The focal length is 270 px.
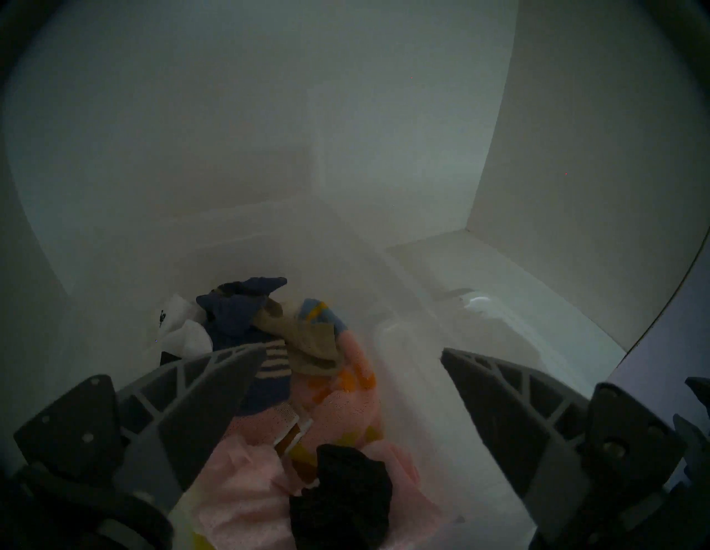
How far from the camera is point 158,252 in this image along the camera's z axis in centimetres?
43.9

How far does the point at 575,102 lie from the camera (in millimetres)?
430

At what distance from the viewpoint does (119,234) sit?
0.39 meters

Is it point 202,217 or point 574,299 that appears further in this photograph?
point 574,299

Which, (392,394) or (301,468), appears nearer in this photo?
(301,468)

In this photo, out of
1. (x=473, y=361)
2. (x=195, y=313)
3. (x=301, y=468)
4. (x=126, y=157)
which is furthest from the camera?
(x=126, y=157)

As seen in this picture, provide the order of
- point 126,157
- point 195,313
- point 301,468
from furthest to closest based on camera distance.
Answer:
point 126,157 > point 195,313 > point 301,468

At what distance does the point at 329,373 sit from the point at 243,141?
1.199 feet

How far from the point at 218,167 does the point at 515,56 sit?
66.4 centimetres

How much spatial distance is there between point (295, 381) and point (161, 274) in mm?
349

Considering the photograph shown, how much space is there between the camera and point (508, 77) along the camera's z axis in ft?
1.76

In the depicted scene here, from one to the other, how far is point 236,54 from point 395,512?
0.57 metres

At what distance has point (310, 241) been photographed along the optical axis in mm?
575

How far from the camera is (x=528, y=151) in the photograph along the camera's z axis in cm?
56.2

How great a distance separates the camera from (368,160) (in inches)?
20.56

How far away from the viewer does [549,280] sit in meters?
0.60

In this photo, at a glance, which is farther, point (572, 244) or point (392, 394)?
point (572, 244)

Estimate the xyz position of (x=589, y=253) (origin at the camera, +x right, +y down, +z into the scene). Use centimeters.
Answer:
(49.9, -4.3, 50.3)

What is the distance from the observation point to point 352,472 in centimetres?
21.7

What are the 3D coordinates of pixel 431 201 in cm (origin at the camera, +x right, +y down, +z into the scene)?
(19.8, -18.2, 66.8)

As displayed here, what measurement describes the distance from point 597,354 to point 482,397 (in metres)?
0.57

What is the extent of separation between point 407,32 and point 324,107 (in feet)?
0.65

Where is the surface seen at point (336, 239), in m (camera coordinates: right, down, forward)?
(-0.036, -0.077, 0.606)
